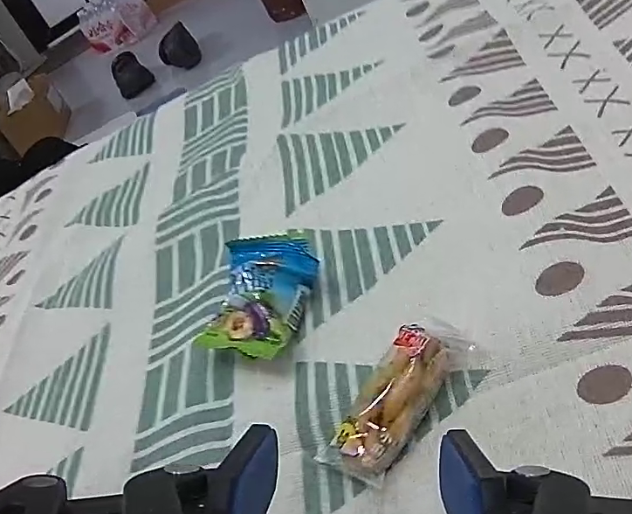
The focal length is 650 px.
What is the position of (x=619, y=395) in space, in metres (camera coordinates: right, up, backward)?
(0.093, -0.042, -0.182)

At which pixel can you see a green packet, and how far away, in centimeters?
(249,331), 25.7 centimeters

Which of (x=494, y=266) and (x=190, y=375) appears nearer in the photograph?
(x=494, y=266)

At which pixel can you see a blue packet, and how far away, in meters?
(271, 268), 0.265 meters

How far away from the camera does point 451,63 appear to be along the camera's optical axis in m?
0.354

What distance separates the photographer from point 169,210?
39.0cm

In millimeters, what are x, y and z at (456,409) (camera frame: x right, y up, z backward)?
(46, -50, -207)

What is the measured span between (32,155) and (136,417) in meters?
1.514

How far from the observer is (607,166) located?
24.9 centimetres

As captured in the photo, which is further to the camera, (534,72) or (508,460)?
(534,72)

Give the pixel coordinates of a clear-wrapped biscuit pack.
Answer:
(397, 395)

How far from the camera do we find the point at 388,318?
24.8 cm

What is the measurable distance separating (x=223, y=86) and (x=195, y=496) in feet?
1.406

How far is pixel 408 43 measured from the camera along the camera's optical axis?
0.396m

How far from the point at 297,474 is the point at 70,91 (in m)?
2.426

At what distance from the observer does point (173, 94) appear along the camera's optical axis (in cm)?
177.2

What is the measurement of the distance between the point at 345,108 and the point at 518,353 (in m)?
0.207

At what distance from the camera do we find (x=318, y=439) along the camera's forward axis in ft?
0.732

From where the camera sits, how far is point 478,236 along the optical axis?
25.6 cm

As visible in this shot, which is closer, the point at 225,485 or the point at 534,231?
the point at 225,485
